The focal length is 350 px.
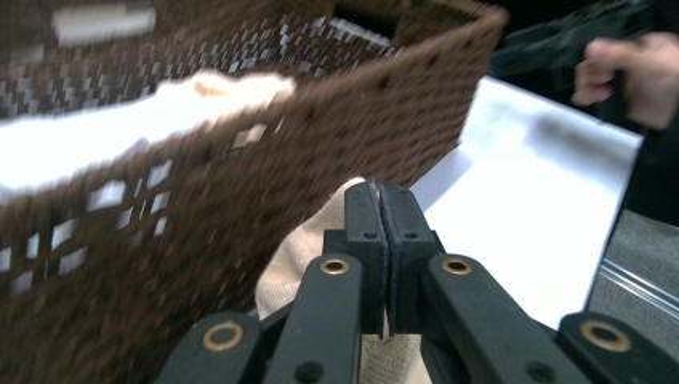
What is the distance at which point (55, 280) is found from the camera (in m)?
0.093

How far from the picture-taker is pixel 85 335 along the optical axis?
0.109 metres

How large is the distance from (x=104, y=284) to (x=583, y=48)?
1.228 feet

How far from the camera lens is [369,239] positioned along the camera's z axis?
8.0cm

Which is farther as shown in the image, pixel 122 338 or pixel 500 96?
pixel 500 96

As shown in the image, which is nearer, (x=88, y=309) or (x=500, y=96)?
(x=88, y=309)

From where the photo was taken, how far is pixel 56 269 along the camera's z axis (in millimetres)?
92

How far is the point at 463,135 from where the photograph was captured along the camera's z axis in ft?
1.121

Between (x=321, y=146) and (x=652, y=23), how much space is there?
1.057 ft

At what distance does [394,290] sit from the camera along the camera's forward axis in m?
0.083

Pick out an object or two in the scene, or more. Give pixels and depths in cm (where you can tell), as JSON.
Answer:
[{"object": "basket wall", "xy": [200, 200], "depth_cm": 11.9}, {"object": "beige sock", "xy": [300, 256]}]

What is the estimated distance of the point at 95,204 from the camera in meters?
0.091

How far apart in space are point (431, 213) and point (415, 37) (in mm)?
164

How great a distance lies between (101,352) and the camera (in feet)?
0.387

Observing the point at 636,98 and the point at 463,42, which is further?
the point at 636,98

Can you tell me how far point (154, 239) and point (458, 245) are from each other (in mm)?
197

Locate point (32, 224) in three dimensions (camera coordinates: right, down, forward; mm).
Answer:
(-73, 8, 82)

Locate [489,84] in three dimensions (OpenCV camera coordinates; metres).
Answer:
(0.204, -0.148, 0.472)
